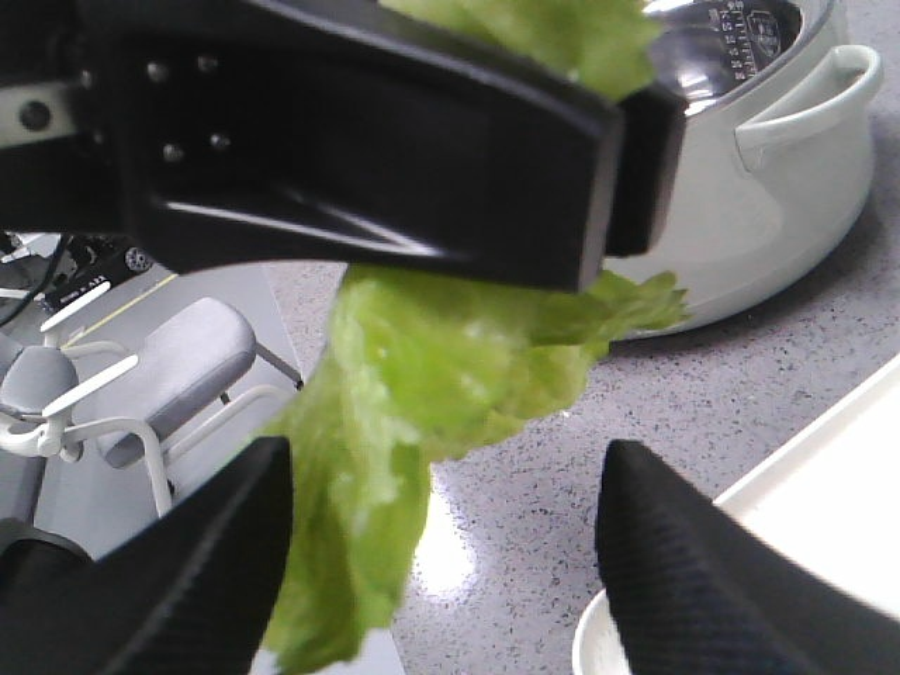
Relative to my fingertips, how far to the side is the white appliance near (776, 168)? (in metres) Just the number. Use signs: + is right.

0.158

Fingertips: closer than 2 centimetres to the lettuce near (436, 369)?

no

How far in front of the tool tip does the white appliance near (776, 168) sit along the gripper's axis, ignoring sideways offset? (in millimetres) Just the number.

234

